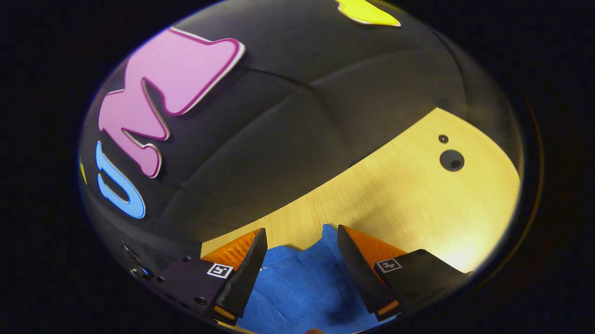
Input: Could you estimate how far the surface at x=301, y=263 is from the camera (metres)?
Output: 0.233 m
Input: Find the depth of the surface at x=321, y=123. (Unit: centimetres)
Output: 23.9 cm
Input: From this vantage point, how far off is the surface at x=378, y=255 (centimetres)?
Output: 7.8 cm
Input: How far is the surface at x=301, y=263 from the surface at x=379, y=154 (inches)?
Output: 12.2 in
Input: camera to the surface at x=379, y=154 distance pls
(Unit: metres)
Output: 0.304 m
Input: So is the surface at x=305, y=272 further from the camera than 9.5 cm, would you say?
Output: Yep
